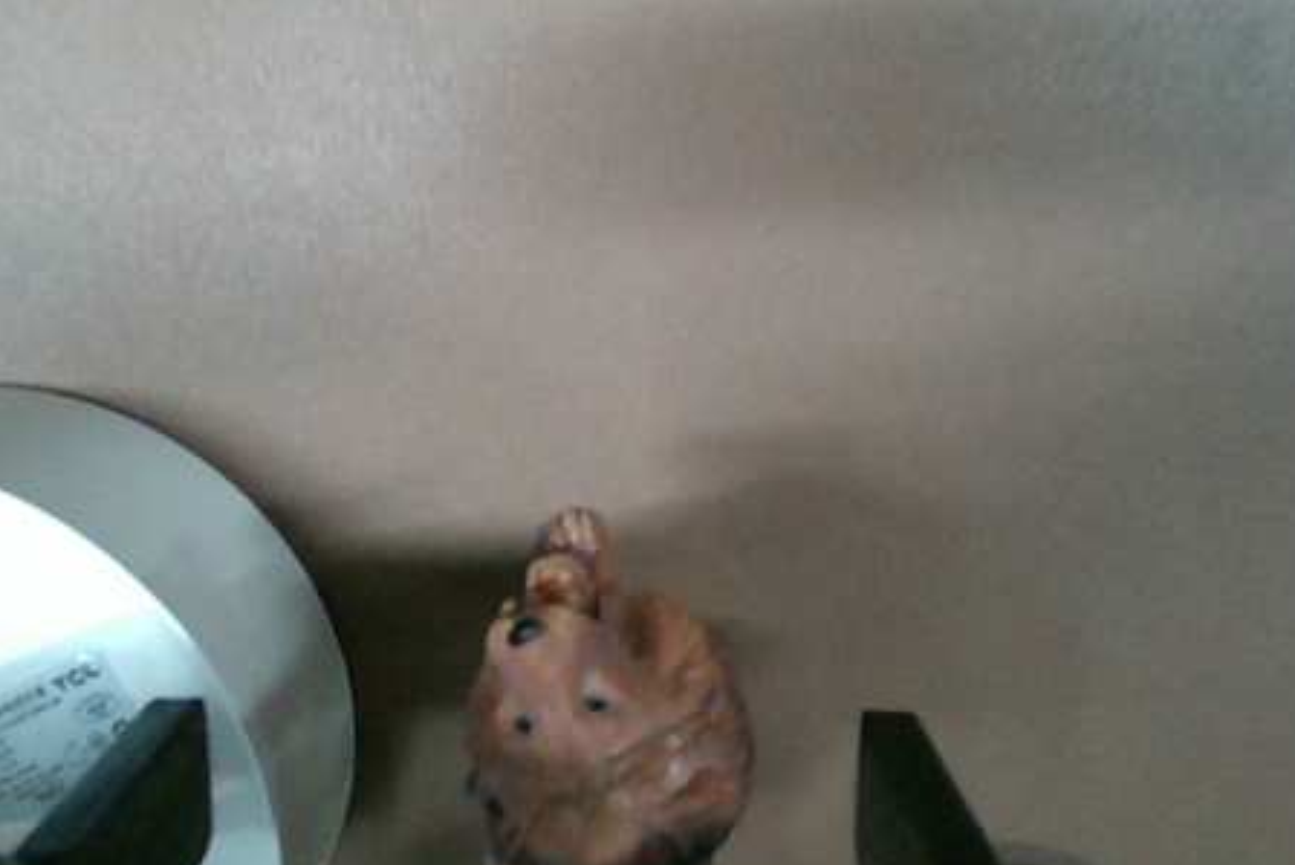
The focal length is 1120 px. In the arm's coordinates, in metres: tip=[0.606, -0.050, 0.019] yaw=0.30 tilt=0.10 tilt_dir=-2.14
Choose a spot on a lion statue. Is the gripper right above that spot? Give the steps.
Lion statue: pixel (605, 759)
Where the gripper would land: (534, 777)
Gap right in the image: about 0.013 m
Gap up in the image: about 0.026 m
Image right, in the arm's axes = (cos(yaw), sin(yaw)) = (cos(0.30), sin(0.30)) = (0.955, 0.296)
Image up, in the arm's axes = (-sin(yaw), cos(yaw)) = (-0.296, 0.955)
Move = gap right * image right + gap up * image up = 0.013 * (0.955, 0.296) + 0.026 * (-0.296, 0.955) = (0.005, 0.029) m
Goal = tip + move = (0.606, -0.050) + (0.005, 0.029) = (0.611, -0.021) m
Length of the move = sqrt(0.005^2 + 0.029^2) = 0.029 m
Lined up (within 0.02 m)? 0.029 >= 0.02, so no
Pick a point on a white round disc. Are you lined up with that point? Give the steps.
White round disc: pixel (108, 603)
Where the gripper would land: (534, 777)
Gap right in the image: about -0.058 m
Gap up in the image: about 0.029 m
Image right, in the arm's axes = (cos(yaw), sin(yaw)) = (cos(0.30), sin(0.30)) = (0.955, 0.296)
Image up, in the arm's axes = (-sin(yaw), cos(yaw)) = (-0.296, 0.955)
Move = gap right * image right + gap up * image up = -0.058 * (0.955, 0.296) + 0.029 * (-0.296, 0.955) = (-0.064, 0.011) m
Goal = tip + move = (0.606, -0.050) + (-0.064, 0.011) = (0.542, -0.039) m
Length of the move = sqrt((-0.064)^2 + 0.011^2) = 0.065 m
Lined up (within 0.02 m)? 0.065 >= 0.02, so no
